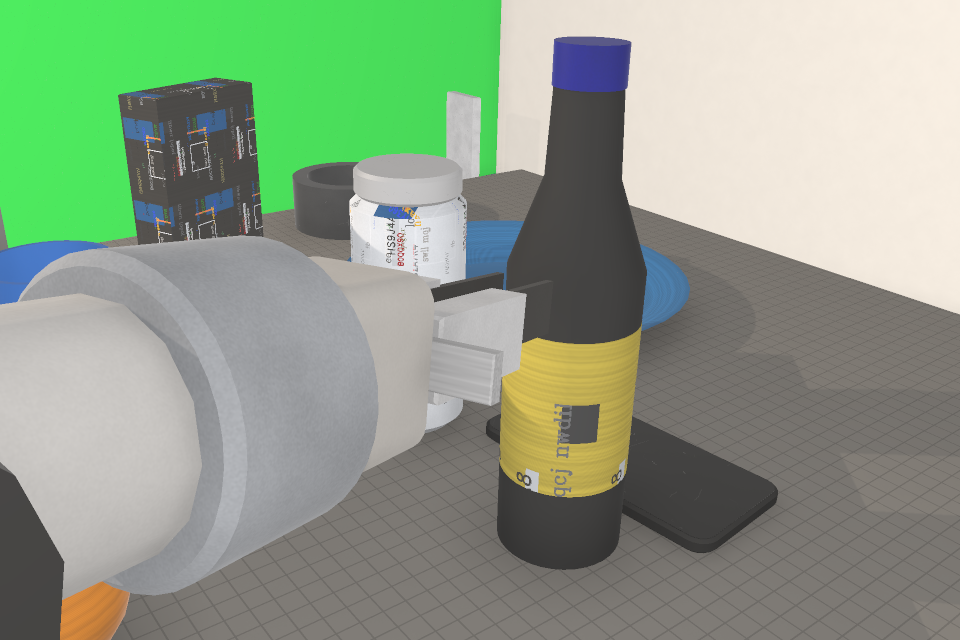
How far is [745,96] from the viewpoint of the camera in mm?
3195

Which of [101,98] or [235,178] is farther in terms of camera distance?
[101,98]

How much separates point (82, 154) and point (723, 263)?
275.7cm

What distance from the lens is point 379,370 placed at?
0.744 ft

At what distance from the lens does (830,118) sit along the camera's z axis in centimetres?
297.8

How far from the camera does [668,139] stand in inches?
137.57

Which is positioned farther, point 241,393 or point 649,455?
point 649,455

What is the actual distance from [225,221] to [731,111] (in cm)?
287.9

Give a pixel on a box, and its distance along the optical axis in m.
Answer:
[192,161], 0.638 m

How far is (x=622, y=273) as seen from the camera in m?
0.365

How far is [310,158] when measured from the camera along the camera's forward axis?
3.611m

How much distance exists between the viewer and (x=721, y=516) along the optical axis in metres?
0.443

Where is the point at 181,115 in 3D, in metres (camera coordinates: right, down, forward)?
(-0.205, -0.140, 0.620)

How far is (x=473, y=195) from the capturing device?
0.984 metres

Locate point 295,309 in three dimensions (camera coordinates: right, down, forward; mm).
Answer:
(-39, -2, 191)

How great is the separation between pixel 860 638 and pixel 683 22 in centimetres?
323.1

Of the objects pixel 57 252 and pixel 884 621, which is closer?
pixel 884 621

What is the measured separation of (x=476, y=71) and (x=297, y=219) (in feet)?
10.937
